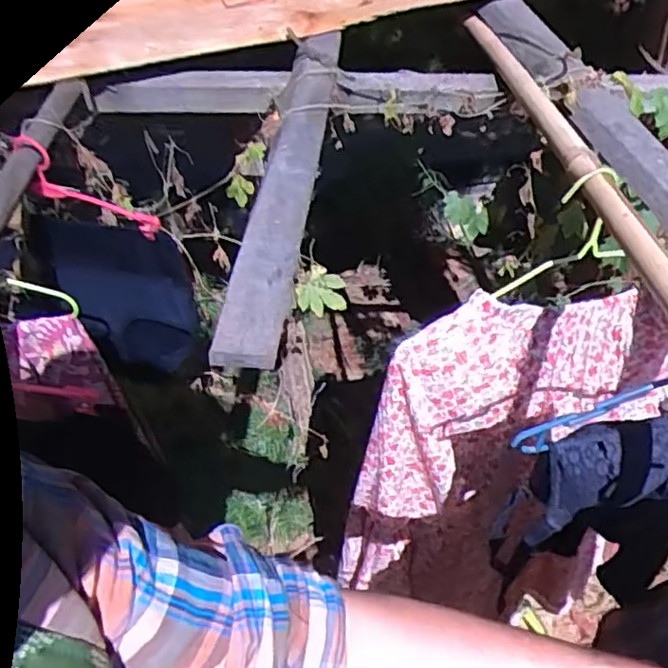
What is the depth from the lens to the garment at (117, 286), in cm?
82.2
